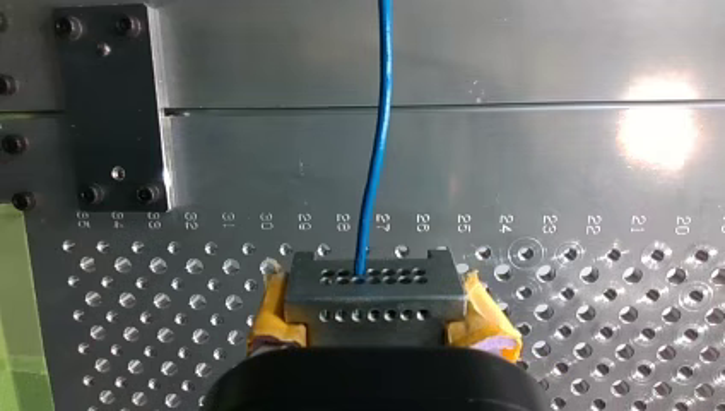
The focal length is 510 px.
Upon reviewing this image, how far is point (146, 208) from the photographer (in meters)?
0.26

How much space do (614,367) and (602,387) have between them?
0.50 inches

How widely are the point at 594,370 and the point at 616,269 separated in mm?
54

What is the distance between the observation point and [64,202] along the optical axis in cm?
27.4

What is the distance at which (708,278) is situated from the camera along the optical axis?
0.24 meters

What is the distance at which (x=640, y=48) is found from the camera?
0.23m

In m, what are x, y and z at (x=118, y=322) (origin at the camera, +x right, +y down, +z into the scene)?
(-0.136, 0.057, 0.287)

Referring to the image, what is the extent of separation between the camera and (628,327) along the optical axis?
255 mm

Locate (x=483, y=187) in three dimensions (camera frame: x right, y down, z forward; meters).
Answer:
(0.057, -0.016, 0.248)

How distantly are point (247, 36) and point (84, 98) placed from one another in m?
0.09

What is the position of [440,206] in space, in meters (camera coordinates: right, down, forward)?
(0.037, -0.007, 0.252)

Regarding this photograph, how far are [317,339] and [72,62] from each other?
0.21 meters

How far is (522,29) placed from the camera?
0.23 metres

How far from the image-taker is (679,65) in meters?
0.23

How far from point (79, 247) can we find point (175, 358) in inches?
3.13

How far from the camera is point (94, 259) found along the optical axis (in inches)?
11.03

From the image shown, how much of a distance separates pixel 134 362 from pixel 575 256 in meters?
0.24

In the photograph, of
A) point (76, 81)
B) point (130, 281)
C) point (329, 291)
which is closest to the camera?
point (329, 291)

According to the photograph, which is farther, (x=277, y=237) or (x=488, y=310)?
(x=277, y=237)

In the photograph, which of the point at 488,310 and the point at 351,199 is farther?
the point at 351,199

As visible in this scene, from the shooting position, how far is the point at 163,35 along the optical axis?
24.9cm

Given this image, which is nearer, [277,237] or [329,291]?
[329,291]

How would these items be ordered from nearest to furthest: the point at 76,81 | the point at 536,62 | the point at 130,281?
1. the point at 536,62
2. the point at 76,81
3. the point at 130,281
